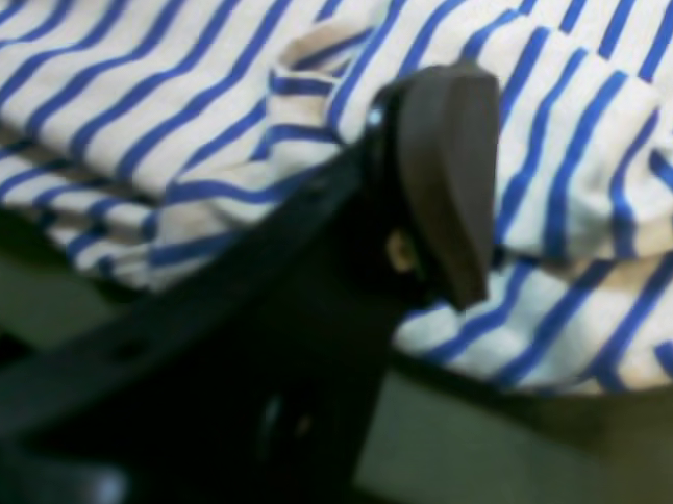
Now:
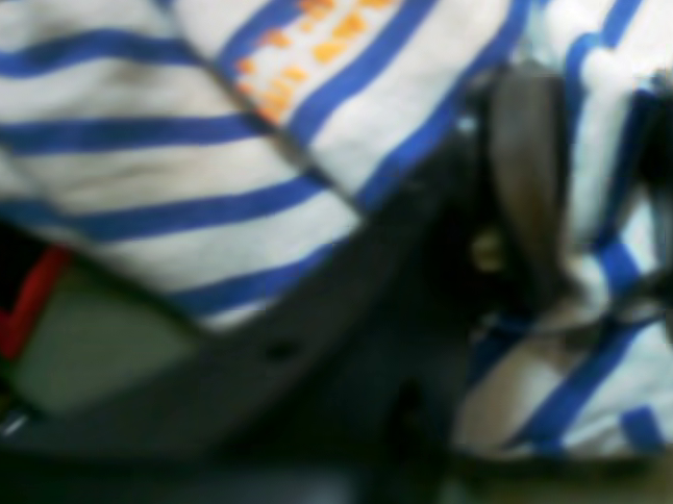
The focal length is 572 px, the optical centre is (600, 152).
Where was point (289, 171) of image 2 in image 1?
hidden
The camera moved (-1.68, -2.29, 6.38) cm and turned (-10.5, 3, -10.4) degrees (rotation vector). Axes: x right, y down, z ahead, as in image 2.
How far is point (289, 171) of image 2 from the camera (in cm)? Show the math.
Same point in image 1: hidden, so can't triangulate
Estimated depth ≈ 11.1 cm
